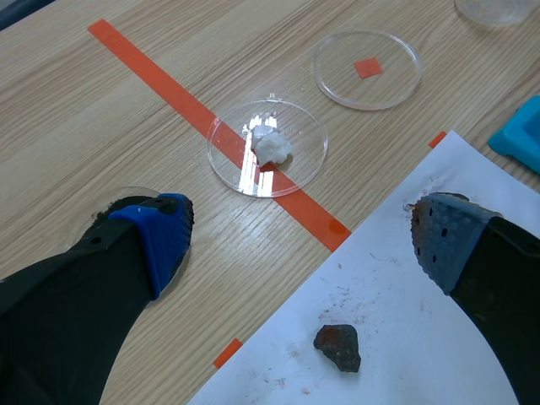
Q: Any dark rock in view?
A: Yes.
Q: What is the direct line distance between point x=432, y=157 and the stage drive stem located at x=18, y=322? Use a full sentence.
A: I'd need a view that shows the stage drive stem, and this one doesn't.
